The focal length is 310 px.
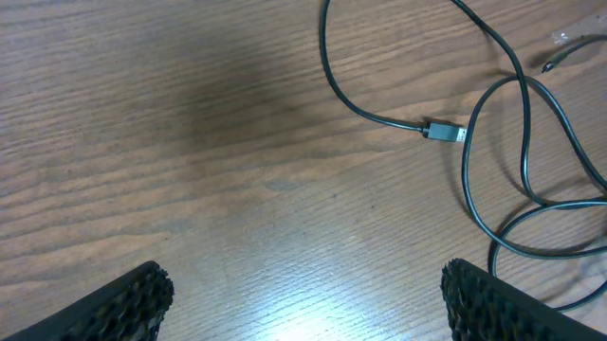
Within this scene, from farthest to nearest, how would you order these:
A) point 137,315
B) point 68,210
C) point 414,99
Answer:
point 414,99
point 68,210
point 137,315

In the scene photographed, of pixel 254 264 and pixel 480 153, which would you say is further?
pixel 480 153

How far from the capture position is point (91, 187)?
226 mm

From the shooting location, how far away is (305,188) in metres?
0.246

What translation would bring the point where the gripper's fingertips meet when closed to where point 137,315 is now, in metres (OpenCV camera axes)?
(-0.043, 0.004, -0.017)

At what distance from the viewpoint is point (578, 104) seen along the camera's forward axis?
28.9cm

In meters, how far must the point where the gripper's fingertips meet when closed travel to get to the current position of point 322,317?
0.160

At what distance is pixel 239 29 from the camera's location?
25.8 centimetres

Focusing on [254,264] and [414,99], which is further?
[414,99]

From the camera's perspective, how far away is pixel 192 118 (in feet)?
0.795

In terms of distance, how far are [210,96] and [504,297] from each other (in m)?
0.233

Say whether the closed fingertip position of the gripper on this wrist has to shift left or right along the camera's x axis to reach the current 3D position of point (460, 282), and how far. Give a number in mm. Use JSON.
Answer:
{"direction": "right", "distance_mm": 45}

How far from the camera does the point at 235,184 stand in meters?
0.240

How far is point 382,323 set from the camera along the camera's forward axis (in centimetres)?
23.9

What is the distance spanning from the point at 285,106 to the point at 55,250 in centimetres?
19.9

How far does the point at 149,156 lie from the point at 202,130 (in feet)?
0.146

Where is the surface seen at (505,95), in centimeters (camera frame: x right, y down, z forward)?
(18.4, -7.0, 28.1)

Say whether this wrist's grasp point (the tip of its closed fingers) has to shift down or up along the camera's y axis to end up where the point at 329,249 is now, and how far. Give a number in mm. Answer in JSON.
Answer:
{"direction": "down", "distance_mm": 28}

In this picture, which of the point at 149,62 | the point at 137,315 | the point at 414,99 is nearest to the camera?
the point at 137,315

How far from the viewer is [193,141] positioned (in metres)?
0.240

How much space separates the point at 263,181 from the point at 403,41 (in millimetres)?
177

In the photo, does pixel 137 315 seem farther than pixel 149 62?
No

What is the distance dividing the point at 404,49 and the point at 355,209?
5.92 inches

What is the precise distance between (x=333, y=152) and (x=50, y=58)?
0.760 ft

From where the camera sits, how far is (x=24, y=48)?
0.234 m

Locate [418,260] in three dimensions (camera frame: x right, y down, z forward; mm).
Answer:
(92, 72, 249)

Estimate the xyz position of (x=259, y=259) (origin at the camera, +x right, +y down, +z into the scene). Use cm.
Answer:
(-3.5, 6.7, 23.4)
